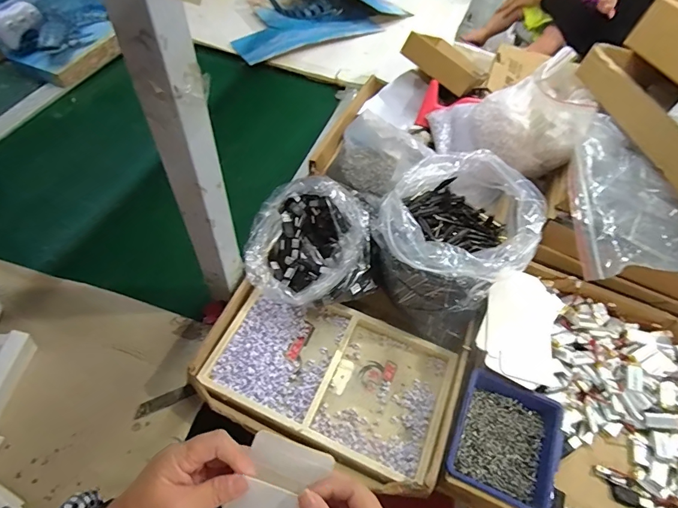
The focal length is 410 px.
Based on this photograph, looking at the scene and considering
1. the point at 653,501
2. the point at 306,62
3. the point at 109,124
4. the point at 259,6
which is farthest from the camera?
the point at 259,6

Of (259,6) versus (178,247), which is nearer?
(178,247)

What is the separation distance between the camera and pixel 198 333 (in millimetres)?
632

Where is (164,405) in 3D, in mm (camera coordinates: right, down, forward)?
(-243, 212, 572)

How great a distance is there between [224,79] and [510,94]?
2.252 feet

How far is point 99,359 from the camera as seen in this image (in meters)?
0.60

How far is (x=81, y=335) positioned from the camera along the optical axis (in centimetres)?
62.6

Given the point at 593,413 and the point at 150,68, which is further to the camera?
the point at 593,413

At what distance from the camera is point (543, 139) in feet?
2.28

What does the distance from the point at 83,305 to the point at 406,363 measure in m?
0.52

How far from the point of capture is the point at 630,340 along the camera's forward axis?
0.61 m

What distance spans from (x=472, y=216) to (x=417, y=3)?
0.92 m

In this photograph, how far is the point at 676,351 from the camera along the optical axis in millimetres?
607

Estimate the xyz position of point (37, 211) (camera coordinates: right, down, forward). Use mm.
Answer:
(-589, -84, 804)

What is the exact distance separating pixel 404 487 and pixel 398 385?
5.37 inches

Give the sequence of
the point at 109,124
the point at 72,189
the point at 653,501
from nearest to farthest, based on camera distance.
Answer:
the point at 653,501 → the point at 72,189 → the point at 109,124

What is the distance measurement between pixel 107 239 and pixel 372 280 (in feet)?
1.63

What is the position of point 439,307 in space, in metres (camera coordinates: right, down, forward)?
(0.139, 0.075, 0.572)

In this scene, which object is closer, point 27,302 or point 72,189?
point 27,302

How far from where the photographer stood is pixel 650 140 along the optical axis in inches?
24.08

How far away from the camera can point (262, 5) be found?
1.23m

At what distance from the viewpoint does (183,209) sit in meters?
0.48

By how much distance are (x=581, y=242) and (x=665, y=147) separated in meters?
0.18
